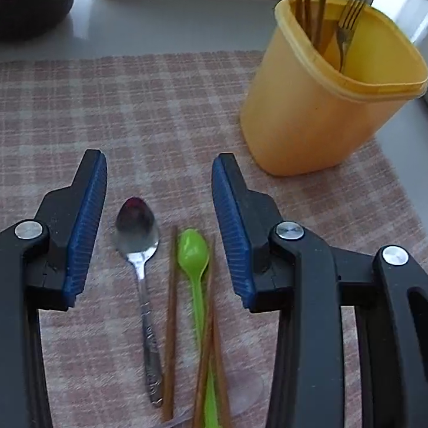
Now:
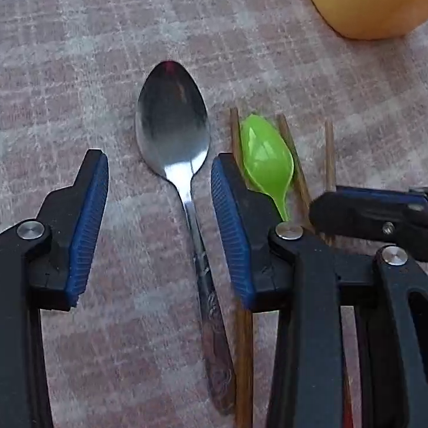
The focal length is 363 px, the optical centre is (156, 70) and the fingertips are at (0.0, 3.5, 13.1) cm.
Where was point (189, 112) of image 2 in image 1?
[145, 226]
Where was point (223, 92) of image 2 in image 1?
[171, 215]
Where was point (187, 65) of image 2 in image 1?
[149, 199]
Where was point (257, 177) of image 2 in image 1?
[185, 265]
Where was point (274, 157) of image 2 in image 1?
[198, 254]
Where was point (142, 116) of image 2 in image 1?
[118, 226]
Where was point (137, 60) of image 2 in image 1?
[120, 195]
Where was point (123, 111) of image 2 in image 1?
[109, 224]
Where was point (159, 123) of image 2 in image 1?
[127, 231]
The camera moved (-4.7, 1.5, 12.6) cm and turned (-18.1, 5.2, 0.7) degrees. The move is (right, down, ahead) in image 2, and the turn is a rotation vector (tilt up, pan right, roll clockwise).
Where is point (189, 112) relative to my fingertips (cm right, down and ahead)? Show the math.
Match in image 1: (145, 226)
Lens distortion: significant, but it mostly cancels in the depth
Corrected for the turn = (145, 226) rotated by (18.1, -5.2, -0.7) degrees = (115, 104)
Disparity in x = 115 − 189 = -74 px
Pixels from centre = 115 − 156 = -41 px
Depth = (focal length × move right − pixels from centre × move ahead) ÷ disparity = (363 × (-4.7) − (-41) × 12.6) ÷ (-74) = (-1706.1 − (-516.6)) ÷ (-74) = -1189.5 ÷ (-74) = 16.1 cm
Right of the camera = (x − centre x) × depth ÷ focal length = (189 − 156) × 16.1 ÷ 363 = 1.5 cm
Down from the camera = (y − centre y) × depth ÷ focal length = (112 − 70) × 16.1 ÷ 363 = 1.9 cm
Offset = (right, down, depth) − fingertips = (1.5, 1.9, 16.1) − (0.0, 3.5, 13.1) = (1.5, -1.6, 3.0) cm
Between the fingers? no
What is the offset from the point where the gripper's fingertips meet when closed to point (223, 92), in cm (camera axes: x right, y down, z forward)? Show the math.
Match in image 1: (171, 215)
Lens distortion: small
Corrected for the turn = (171, 215) rotated by (18.1, -5.2, -0.7) degrees = (139, 93)
Disparity in x = 139 − 223 = -84 px
Pixels from centre = 139 − 156 = -17 px
Depth = (focal length × move right − pixels from centre × move ahead) ÷ disparity = (363 × (-4.7) − (-17) × 12.6) ÷ (-84) = (-1706.1 − (-214.2)) ÷ (-84) = -1491.9 ÷ (-84) = 17.8 cm
Right of the camera = (x − centre x) × depth ÷ focal length = (223 − 156) × 17.8 ÷ 363 = 3.3 cm
Down from the camera = (y − centre y) × depth ÷ focal length = (92 − 70) × 17.8 ÷ 363 = 1.1 cm
Offset = (right, down, depth) − fingertips = (3.3, 1.1, 17.8) − (0.0, 3.5, 13.1) = (3.3, -2.4, 4.7) cm
Between the fingers? no
